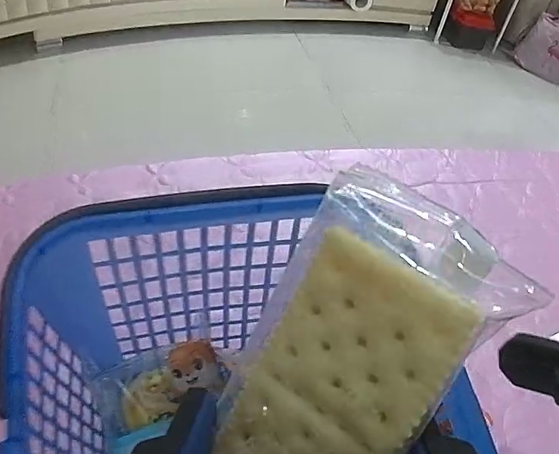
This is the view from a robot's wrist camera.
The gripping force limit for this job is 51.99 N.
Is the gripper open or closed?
It looks partly open, with its jaws around the packet, though they are mostly hidden.
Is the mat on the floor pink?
Yes, the mat is pink.
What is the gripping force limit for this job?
51.99 N
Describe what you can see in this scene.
A clear packet of pale crackers dotted with small holes is in front of the camera, above a blue plastic basket with another snack packet inside. The basket is on a pink patterned mat. Behind it are a pale shiny floor and the bottom of a cream piece of furniture.
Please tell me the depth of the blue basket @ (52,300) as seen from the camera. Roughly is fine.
19 centimeters
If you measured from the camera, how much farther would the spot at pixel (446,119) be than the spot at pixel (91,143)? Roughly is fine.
25 centimeters
